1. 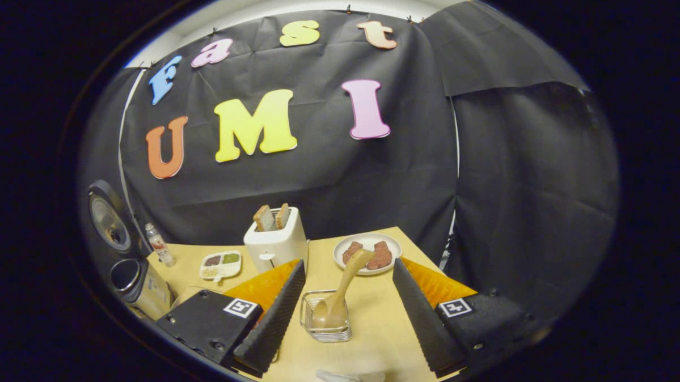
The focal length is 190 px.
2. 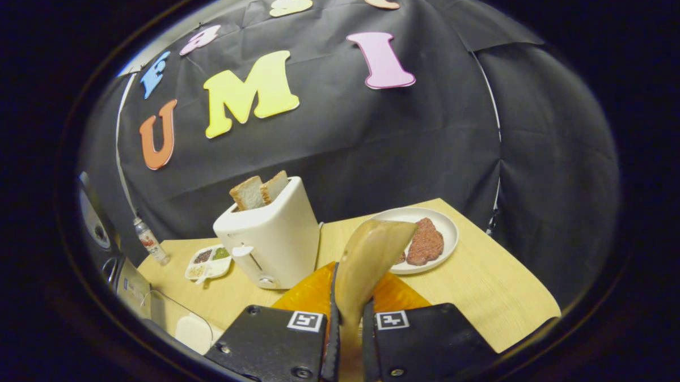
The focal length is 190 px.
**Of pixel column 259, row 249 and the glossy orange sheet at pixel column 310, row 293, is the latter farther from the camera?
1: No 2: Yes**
1: No

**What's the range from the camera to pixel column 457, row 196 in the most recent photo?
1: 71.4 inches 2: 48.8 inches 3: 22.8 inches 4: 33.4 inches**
3: 22.8 inches

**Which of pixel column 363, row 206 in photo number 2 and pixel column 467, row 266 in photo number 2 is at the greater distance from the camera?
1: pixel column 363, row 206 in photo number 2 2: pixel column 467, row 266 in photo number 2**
1: pixel column 363, row 206 in photo number 2

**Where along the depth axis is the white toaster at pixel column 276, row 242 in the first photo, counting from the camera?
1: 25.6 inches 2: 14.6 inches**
2: 14.6 inches

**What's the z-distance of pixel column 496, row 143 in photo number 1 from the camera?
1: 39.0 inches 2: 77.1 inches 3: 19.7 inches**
3: 19.7 inches

